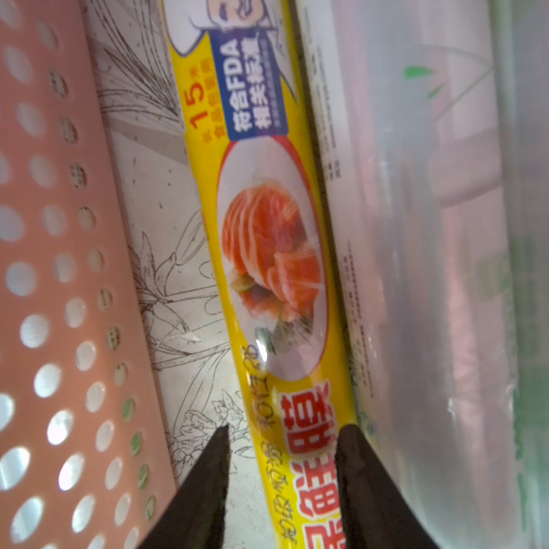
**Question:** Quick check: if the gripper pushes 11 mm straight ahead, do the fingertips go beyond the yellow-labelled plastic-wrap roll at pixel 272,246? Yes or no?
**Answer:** No

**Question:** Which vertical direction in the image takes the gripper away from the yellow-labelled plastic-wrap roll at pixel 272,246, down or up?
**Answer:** Down

